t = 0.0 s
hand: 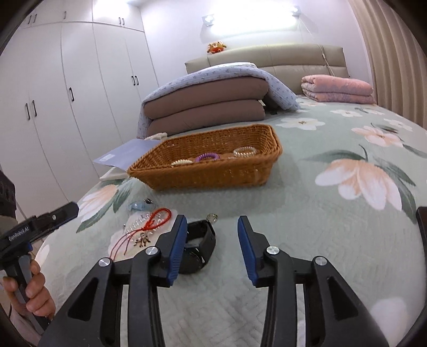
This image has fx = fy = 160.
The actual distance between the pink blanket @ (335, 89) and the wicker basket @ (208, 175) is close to 1302 mm.
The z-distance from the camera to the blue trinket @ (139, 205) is 279 mm.
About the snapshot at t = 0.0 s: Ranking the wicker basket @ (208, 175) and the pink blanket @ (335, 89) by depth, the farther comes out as the pink blanket.
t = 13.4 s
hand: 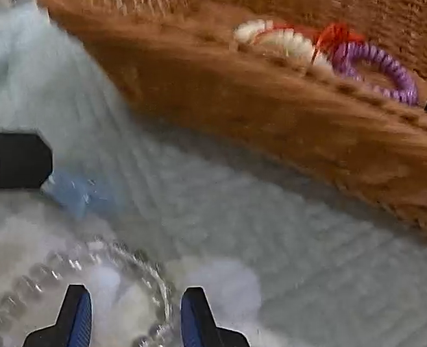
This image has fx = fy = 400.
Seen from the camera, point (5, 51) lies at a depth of 212 mm.
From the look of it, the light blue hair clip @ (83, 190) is 150 mm from the camera.
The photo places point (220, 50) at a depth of 116 mm.
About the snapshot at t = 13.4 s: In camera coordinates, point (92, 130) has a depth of 176 mm.
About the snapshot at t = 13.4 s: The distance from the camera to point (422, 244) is 159 mm.
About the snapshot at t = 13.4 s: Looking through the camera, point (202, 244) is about 144 mm away.
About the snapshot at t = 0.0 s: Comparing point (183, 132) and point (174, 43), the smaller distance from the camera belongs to point (183, 132).
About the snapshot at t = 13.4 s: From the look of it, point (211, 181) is 164 mm from the camera.
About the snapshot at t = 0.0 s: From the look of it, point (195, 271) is 154 mm from the camera.
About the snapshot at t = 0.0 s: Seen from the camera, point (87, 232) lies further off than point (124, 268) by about 187 mm.
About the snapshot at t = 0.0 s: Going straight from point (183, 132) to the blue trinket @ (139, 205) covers 579 mm.
